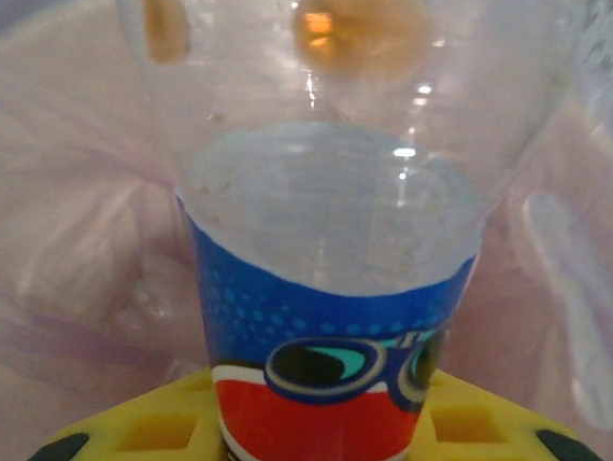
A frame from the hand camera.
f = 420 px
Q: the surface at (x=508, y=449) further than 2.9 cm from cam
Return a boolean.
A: true
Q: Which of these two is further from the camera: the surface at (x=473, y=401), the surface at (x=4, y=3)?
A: Ranking the surface at (x=473, y=401) and the surface at (x=4, y=3) by depth, the farther comes out as the surface at (x=4, y=3).
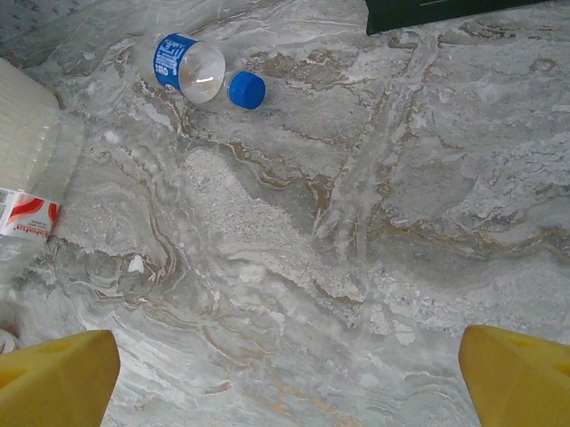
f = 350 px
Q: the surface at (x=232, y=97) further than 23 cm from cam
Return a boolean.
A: true
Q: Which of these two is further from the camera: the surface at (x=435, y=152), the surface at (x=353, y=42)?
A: Ranking the surface at (x=435, y=152) and the surface at (x=353, y=42) by depth, the farther comes out as the surface at (x=353, y=42).
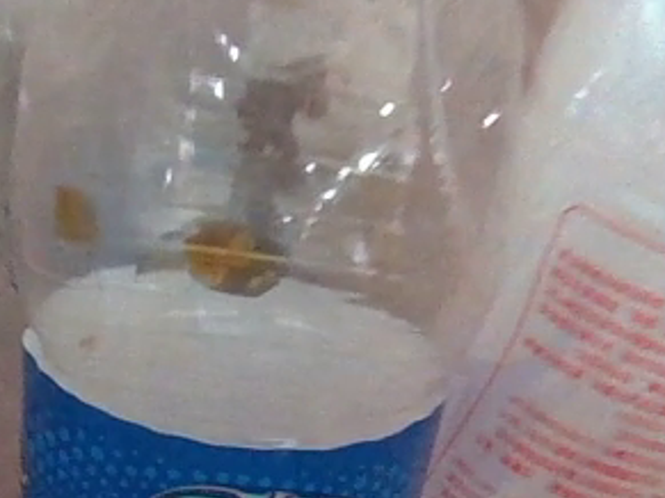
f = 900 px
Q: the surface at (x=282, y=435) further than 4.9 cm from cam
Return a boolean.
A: true
